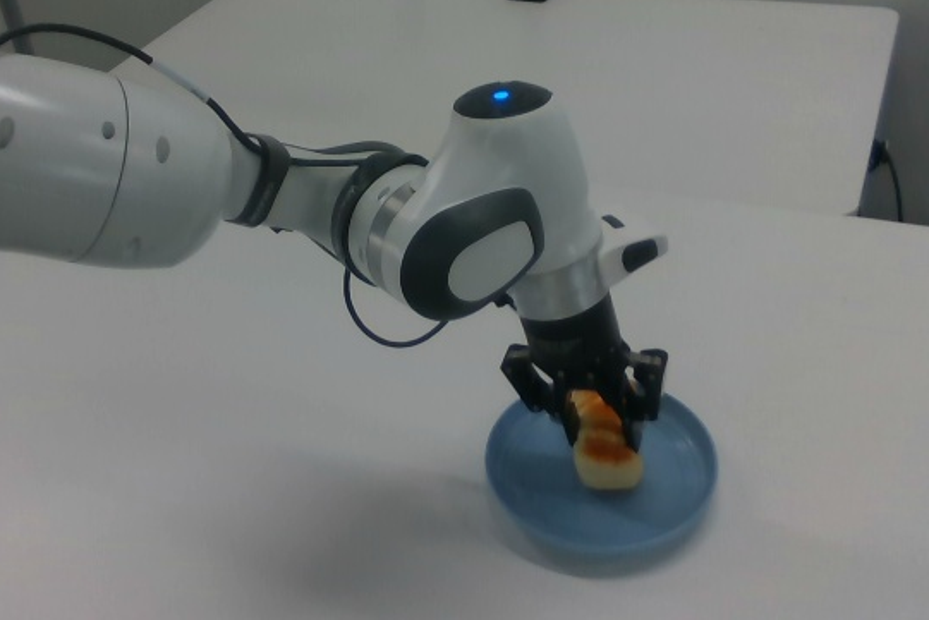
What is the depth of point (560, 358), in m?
0.818
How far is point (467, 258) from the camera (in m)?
0.694
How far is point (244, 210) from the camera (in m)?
0.732
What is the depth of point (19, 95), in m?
0.533
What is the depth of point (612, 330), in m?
0.822
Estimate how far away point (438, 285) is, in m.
0.696
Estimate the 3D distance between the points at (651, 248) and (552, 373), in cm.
14.5
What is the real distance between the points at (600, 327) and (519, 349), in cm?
10.8
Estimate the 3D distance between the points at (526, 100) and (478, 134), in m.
0.041
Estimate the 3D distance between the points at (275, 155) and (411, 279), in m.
0.132
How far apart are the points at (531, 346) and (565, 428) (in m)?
0.115
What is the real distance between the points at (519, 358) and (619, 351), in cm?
9.1
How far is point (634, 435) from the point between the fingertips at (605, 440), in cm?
3.6
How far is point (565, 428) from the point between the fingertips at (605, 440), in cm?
3.8
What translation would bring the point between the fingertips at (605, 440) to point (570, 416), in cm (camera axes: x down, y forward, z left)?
-2.2, -0.6, 3.1
